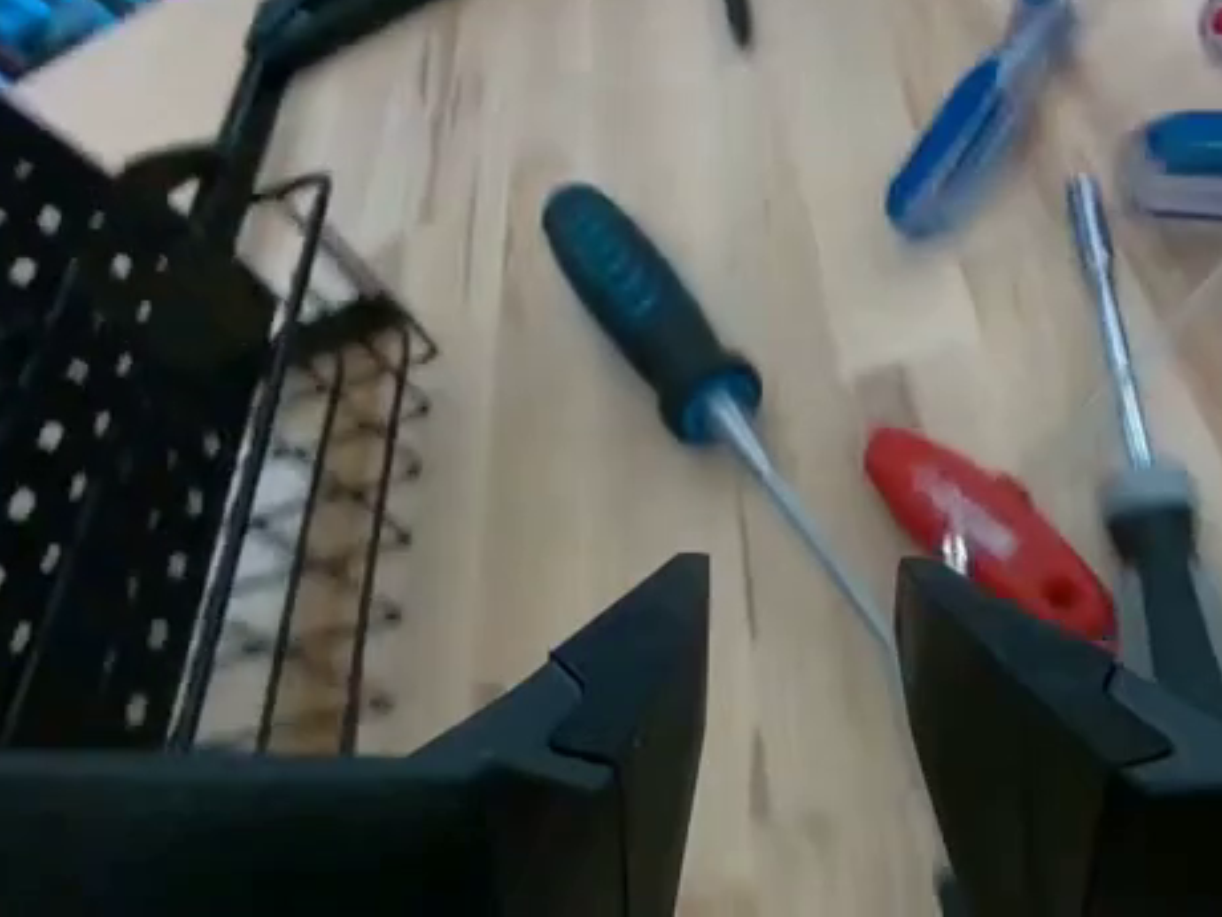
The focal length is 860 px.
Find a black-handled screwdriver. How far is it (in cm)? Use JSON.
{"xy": [705, 381], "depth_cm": 25.7}
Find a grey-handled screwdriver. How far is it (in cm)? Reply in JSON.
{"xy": [1148, 493], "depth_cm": 19.1}
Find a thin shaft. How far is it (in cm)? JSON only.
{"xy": [1087, 224], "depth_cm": 25.2}
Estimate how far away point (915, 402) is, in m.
0.252
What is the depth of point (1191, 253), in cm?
23.8
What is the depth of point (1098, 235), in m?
0.249
